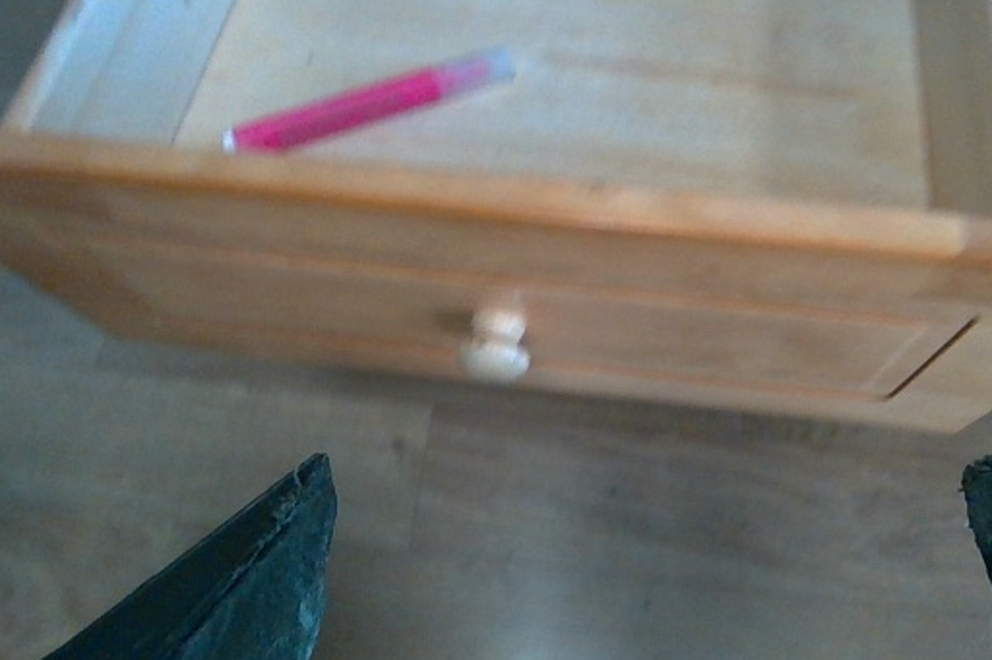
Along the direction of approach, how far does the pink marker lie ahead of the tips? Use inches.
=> 10.2
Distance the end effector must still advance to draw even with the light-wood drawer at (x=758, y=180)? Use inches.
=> 9.2
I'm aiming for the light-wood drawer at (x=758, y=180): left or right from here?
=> right
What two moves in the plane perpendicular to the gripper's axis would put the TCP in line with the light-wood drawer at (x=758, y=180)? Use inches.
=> right by 2.8, down by 1.9
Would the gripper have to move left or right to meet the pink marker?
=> left
